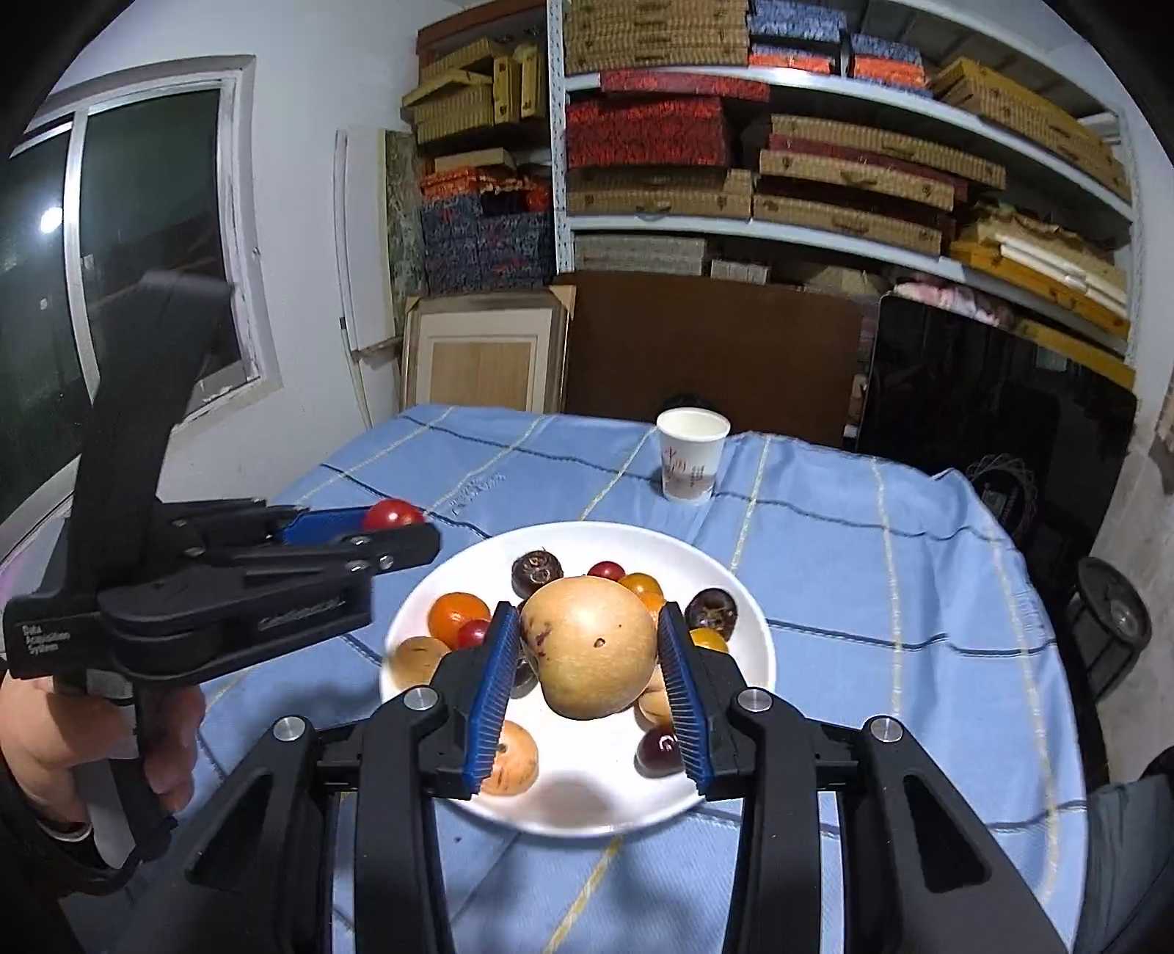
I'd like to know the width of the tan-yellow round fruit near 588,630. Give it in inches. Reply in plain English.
Measured across, the tan-yellow round fruit near 588,630 comes to 1.4 inches.

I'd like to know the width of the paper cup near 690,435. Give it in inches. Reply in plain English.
Measured across, the paper cup near 690,435 comes to 2.3 inches.

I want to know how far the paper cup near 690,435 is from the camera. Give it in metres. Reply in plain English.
From the viewpoint of this photo, the paper cup near 690,435 is 0.433 metres away.

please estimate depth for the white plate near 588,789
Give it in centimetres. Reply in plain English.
The camera is separated from the white plate near 588,789 by 22.0 centimetres.

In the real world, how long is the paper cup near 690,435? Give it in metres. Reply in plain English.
At its longest, the paper cup near 690,435 measures roughly 0.101 metres.

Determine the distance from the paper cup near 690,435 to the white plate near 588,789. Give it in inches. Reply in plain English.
The real-world distance between the paper cup near 690,435 and the white plate near 588,789 is approximately 12.9 inches.

